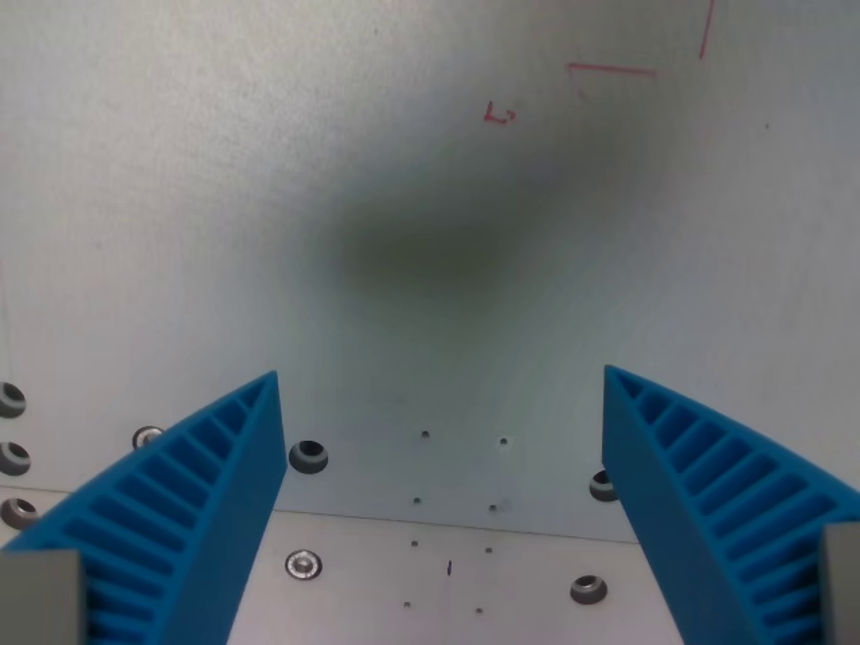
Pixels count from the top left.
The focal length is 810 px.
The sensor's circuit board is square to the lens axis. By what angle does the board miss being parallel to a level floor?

Approximately 20 degrees.

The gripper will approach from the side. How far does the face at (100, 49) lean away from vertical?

Approximately 90 degrees.

